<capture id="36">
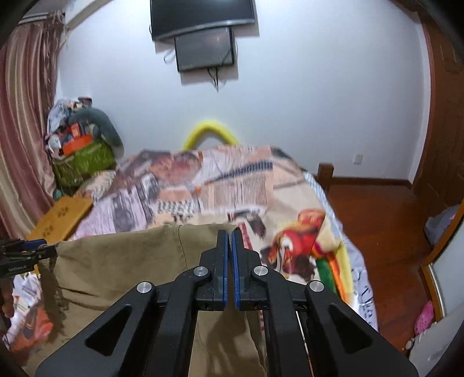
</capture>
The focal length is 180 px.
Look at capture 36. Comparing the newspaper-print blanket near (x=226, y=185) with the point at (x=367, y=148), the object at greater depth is the point at (x=367, y=148).
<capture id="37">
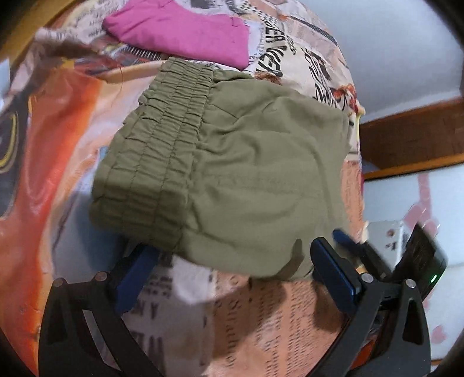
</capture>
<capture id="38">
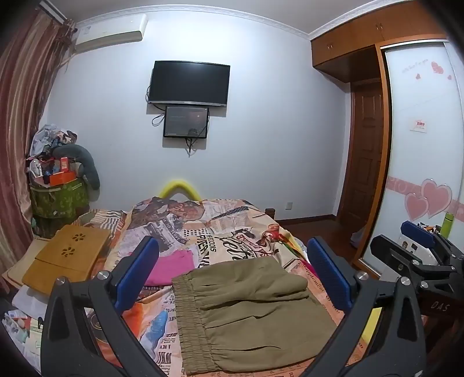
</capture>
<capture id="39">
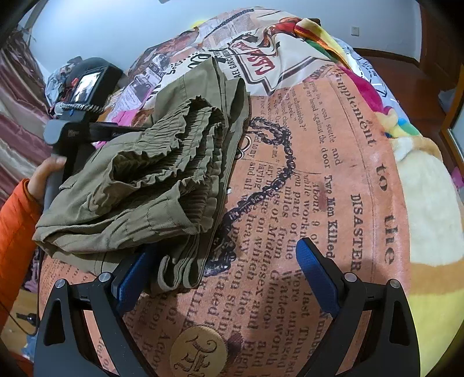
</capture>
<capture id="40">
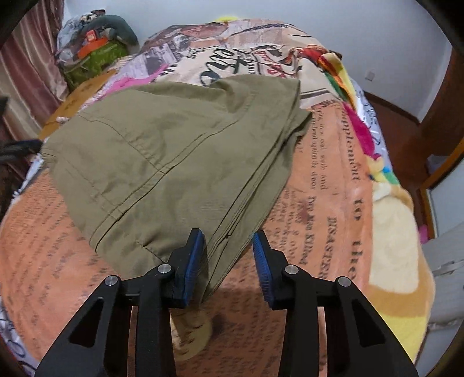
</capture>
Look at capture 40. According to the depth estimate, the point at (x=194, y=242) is 10.0 centimeters from the camera.
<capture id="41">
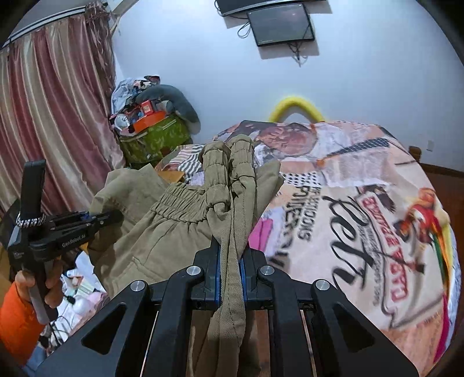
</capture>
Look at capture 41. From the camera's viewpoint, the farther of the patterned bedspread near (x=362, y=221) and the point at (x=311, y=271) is the patterned bedspread near (x=362, y=221).
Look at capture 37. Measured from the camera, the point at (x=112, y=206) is 7.8 centimeters away.
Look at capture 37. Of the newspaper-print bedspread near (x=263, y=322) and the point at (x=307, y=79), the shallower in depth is the newspaper-print bedspread near (x=263, y=322).
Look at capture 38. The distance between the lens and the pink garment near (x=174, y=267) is 56.3 centimeters.
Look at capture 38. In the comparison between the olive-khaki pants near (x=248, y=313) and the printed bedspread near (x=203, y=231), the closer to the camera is the olive-khaki pants.
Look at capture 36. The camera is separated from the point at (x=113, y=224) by 48.0 centimeters.
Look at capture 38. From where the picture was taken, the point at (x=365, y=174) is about 177.0 centimeters away.
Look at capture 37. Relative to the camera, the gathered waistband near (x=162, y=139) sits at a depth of 10.0 centimeters.
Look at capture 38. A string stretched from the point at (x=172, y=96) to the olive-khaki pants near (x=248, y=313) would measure 162.1 centimeters.
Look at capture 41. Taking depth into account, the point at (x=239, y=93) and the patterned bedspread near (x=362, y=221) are 129.5 centimeters apart.
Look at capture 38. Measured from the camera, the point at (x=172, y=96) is 137.6 centimeters away.
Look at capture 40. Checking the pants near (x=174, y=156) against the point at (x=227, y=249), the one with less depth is the point at (x=227, y=249).
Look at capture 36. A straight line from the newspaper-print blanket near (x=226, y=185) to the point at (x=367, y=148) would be 144.5 centimeters long.
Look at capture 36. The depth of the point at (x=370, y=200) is 117.6 centimeters.
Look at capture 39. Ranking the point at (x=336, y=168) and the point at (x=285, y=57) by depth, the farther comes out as the point at (x=285, y=57).
